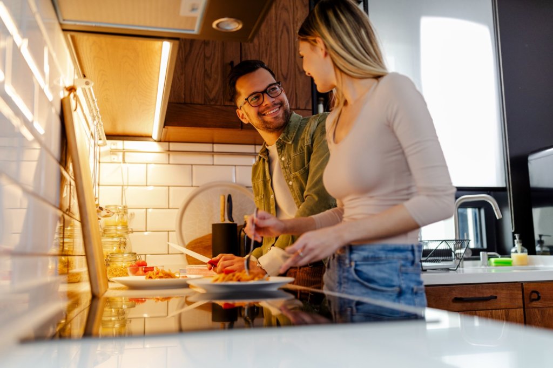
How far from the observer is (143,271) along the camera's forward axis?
152 centimetres

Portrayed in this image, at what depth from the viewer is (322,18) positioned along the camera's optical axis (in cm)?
113

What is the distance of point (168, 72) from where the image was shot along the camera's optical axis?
53.3 inches

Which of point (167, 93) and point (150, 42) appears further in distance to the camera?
point (167, 93)

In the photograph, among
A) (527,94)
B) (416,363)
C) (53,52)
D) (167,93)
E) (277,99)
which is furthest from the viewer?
(527,94)

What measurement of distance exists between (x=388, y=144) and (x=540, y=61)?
2.43 m

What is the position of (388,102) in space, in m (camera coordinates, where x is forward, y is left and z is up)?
(1.00, -0.21, 0.15)

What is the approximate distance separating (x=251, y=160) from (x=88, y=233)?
1383mm

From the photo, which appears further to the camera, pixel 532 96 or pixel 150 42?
pixel 532 96

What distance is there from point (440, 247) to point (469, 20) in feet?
4.28

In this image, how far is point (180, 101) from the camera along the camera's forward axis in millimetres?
2158

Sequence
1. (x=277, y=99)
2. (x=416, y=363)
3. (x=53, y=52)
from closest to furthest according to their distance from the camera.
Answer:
(x=416, y=363) → (x=53, y=52) → (x=277, y=99)

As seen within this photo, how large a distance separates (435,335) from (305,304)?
31 cm

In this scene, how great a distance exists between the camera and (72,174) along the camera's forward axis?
1.31 m

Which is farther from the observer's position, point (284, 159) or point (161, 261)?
point (161, 261)

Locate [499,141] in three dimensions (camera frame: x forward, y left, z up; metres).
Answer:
(2.90, -1.21, 0.23)

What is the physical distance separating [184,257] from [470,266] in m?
1.41

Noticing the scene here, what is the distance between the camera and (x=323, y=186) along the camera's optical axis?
1.51m

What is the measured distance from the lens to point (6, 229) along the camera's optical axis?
2.11ft

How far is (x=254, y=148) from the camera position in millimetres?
2551

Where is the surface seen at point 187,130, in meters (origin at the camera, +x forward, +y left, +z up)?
(2.22, 0.37, 0.22)

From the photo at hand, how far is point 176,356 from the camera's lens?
411 mm

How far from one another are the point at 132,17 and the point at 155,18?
0.15 ft
